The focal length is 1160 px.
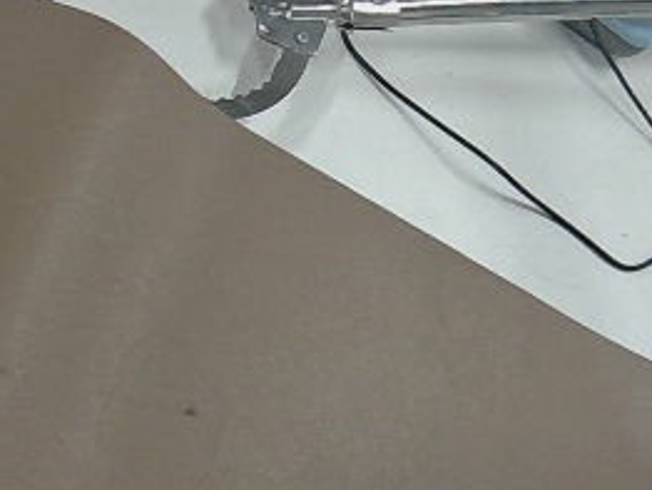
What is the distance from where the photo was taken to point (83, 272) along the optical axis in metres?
0.360

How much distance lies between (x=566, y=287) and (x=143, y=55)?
321 millimetres

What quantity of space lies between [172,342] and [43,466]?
6.1cm

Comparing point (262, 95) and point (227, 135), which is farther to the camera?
point (262, 95)

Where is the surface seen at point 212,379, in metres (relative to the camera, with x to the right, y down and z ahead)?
(-0.036, 0.043, 0.368)

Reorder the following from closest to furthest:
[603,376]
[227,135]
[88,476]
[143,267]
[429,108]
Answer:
[88,476] < [143,267] < [227,135] < [603,376] < [429,108]

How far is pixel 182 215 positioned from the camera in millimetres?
390

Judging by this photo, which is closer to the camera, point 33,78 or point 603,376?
point 33,78

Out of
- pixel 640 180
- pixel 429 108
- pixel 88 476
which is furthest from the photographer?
pixel 640 180

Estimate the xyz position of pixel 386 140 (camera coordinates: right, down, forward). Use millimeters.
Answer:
(33, -56, 626)

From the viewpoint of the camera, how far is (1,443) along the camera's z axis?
1.054 feet

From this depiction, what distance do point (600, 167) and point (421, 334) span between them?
1.080 feet

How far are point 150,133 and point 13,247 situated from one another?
0.233 ft

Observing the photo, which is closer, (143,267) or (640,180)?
(143,267)

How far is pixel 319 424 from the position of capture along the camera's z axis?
0.382 meters

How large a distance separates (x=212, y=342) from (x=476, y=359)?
0.359 ft

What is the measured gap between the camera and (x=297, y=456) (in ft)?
1.219

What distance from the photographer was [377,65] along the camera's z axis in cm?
64.9

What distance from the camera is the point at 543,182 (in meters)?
0.679

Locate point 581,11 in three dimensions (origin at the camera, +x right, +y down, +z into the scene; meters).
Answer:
(0.153, -0.141, 0.700)

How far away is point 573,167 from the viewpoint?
2.295ft

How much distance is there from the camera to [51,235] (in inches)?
14.16

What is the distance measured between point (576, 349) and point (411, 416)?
3.62 inches
